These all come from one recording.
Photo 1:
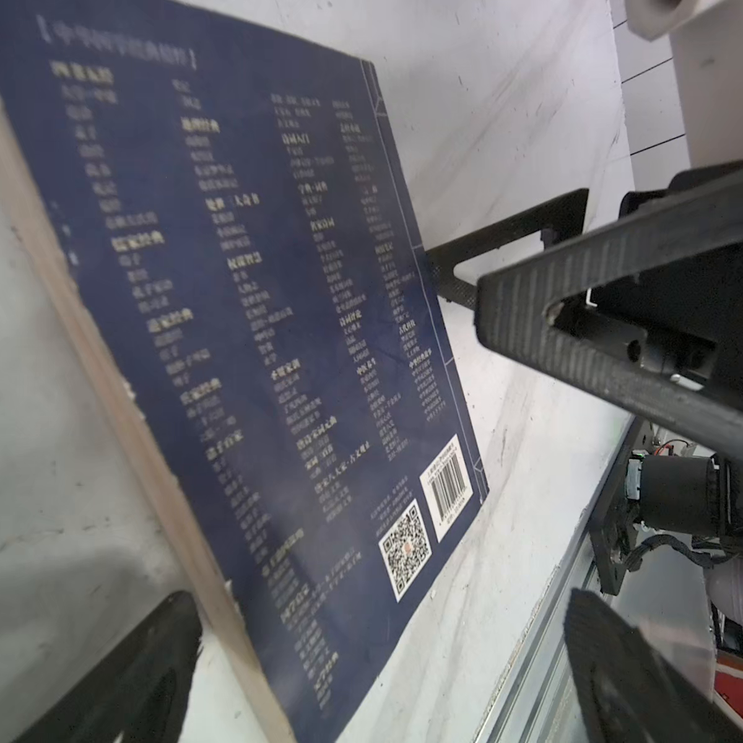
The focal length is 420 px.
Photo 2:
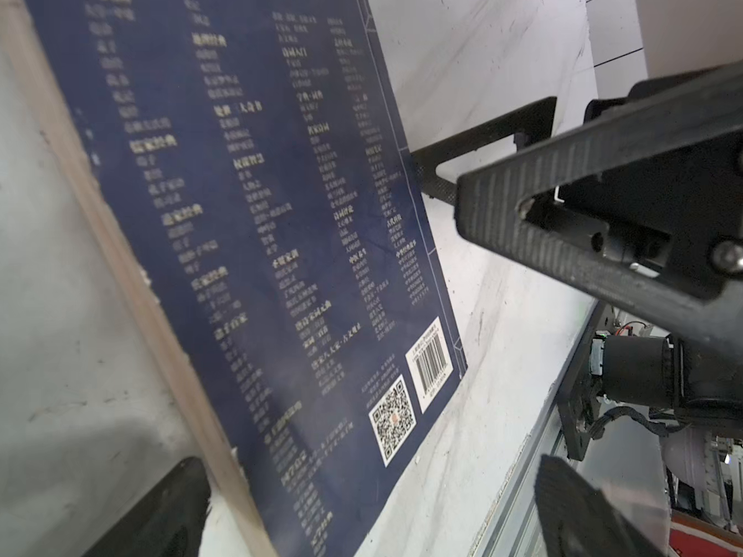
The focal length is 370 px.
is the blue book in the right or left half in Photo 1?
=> Left
